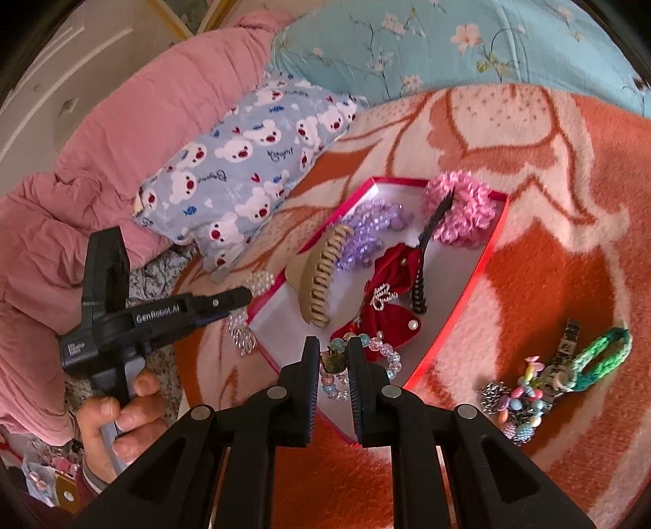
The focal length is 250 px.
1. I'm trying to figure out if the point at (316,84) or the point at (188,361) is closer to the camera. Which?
That would be the point at (188,361).
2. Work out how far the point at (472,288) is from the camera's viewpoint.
Roughly 19.4 centimeters from the viewpoint.
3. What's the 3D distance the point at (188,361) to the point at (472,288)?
Looks like 44.2 centimeters.
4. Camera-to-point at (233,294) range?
I'd estimate 21.4 centimeters.
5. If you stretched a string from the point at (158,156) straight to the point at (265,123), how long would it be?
26.2 centimeters
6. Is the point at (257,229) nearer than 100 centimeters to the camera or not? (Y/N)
Y.
